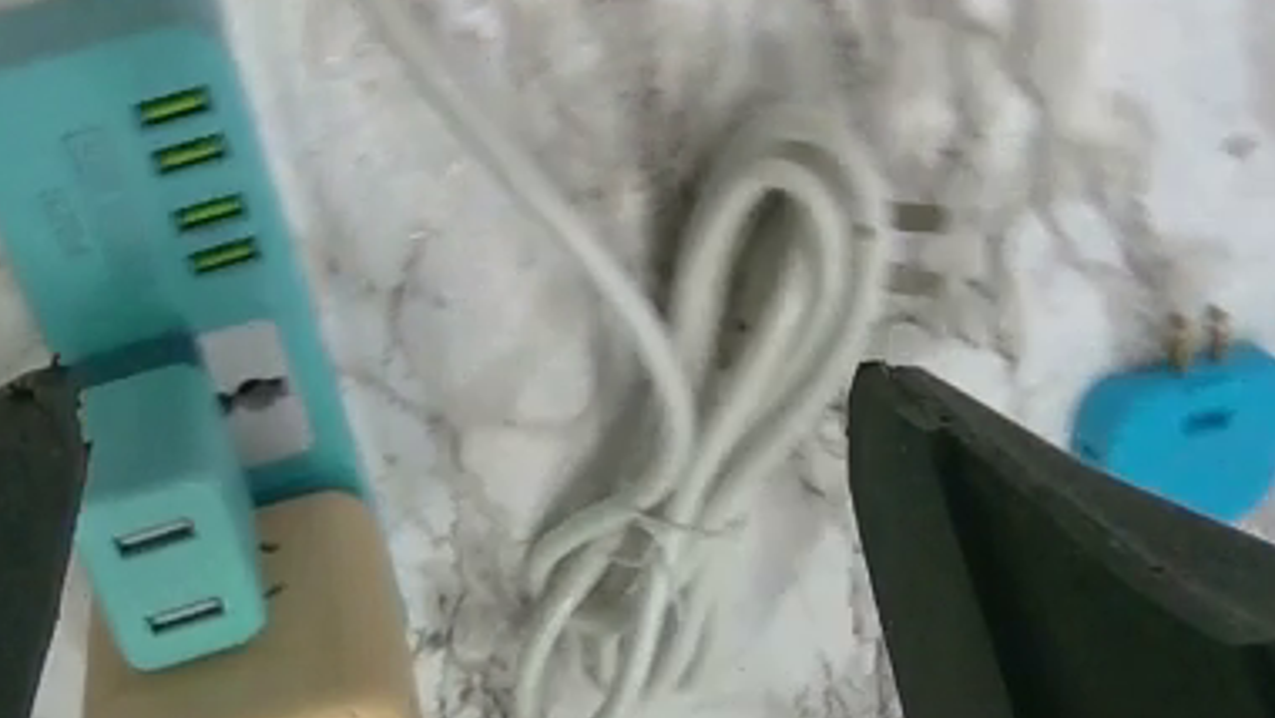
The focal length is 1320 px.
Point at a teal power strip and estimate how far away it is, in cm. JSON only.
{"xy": [109, 142], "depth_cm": 23.0}
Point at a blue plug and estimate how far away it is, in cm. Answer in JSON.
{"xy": [1199, 434], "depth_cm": 37.2}
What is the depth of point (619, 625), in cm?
33.5
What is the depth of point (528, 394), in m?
0.319
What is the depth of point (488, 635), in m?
0.353
